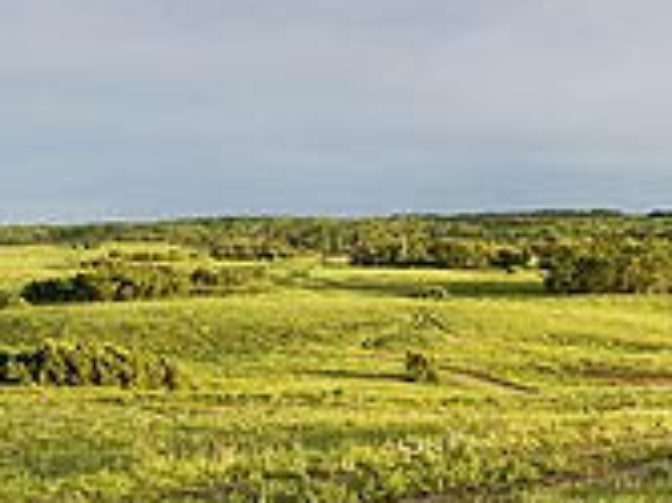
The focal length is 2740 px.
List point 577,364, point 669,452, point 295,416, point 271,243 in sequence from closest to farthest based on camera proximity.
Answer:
1. point 669,452
2. point 295,416
3. point 577,364
4. point 271,243

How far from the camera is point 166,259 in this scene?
2252 inches

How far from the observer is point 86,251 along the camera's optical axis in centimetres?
5889

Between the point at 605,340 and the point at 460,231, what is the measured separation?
1473 cm

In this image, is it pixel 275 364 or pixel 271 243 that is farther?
pixel 271 243

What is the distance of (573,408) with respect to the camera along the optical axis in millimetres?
46615

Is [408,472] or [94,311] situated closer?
[408,472]

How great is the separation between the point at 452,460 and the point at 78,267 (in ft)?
76.4

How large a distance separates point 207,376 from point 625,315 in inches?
385

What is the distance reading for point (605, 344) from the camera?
5183cm

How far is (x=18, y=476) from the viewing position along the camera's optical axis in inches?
1271

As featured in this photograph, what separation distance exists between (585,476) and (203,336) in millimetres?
18838

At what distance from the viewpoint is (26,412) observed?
133 ft

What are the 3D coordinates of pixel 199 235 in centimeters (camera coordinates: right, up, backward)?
(-306, 37, -6354)

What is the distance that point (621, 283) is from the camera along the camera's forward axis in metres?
55.5

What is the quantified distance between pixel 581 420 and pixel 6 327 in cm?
1296

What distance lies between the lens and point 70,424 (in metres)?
39.2

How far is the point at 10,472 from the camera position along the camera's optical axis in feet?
107

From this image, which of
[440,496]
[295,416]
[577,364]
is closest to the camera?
[440,496]

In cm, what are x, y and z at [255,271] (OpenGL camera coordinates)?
(-156, -40, -5552)

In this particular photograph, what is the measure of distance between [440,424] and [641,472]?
9.32 metres

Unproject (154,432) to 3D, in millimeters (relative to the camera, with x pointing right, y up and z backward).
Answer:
(-2514, -2563, -39457)
